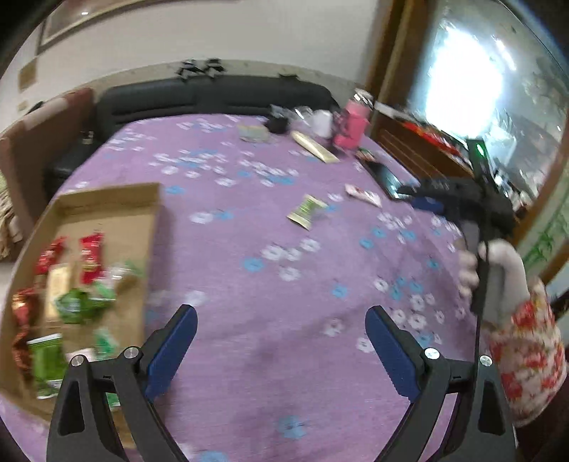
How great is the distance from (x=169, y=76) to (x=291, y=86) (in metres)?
0.917

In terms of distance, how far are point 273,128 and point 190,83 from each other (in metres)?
1.065

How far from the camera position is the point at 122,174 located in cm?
31.6

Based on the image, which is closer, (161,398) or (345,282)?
(161,398)

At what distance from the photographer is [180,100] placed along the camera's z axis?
108.7 cm

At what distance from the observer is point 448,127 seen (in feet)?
5.426

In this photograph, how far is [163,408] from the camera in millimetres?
119

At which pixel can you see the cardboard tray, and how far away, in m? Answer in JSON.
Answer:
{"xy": [117, 198], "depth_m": 0.245}

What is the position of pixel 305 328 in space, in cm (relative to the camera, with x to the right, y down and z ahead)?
(2.4, 8.0, 20.0)

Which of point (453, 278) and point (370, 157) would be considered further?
point (370, 157)

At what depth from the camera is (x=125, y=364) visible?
0.055 meters

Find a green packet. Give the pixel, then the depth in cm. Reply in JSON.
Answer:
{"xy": [306, 212], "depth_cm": 30.4}

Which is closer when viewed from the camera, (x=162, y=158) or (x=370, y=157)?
(x=162, y=158)

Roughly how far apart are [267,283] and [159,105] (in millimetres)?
1496

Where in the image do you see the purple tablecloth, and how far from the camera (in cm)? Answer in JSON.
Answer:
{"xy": [270, 227], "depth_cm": 29.0}

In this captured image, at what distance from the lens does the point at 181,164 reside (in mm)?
366

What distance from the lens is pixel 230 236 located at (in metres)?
0.266

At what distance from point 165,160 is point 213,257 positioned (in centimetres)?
27.8

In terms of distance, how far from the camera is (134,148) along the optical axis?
395 millimetres

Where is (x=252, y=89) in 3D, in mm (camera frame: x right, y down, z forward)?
(-195, -1053, 1202)
